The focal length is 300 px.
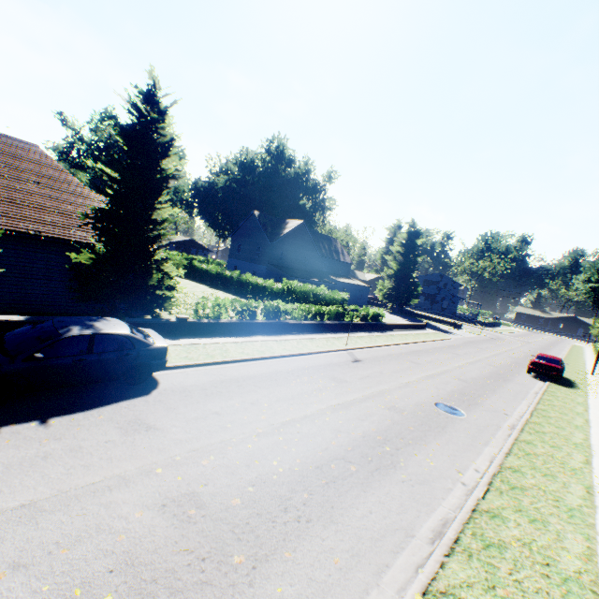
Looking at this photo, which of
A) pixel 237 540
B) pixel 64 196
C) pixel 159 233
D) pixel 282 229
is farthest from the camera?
pixel 282 229

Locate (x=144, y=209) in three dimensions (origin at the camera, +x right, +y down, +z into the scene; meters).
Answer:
(-6.78, -3.96, 13.12)

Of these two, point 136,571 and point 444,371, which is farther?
point 444,371

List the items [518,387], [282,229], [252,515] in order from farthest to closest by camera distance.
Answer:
[282,229] → [518,387] → [252,515]

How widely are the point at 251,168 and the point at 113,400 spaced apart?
6001cm

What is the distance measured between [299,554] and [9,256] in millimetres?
15408

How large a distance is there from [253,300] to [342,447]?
39.7 feet

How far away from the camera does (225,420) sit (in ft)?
25.9

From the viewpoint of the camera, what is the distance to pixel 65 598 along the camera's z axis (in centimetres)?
351

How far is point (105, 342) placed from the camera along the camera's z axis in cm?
805

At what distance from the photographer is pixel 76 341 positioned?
24.9 feet

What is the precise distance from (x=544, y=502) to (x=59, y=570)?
31.1 feet

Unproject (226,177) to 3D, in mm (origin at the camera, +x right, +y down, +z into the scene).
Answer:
(-12753, -21474, 52656)

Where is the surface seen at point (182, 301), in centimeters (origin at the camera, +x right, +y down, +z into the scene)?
(-886, 18, 2277)

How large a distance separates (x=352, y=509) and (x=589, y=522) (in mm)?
5545

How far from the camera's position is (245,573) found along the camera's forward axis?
4211mm

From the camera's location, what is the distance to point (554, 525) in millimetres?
6316

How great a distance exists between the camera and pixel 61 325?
25.7ft

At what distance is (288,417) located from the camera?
871 cm

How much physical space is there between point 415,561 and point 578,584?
2791mm

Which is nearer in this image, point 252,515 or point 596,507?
point 252,515

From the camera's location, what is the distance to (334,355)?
1655cm
